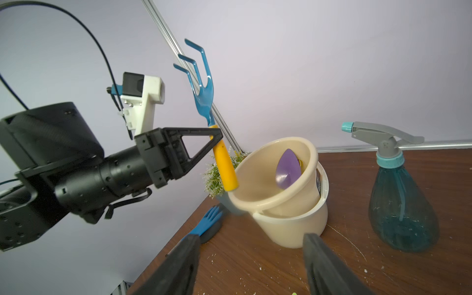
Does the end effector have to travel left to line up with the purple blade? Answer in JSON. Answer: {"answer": false}
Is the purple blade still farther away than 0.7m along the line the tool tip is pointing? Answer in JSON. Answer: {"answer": false}
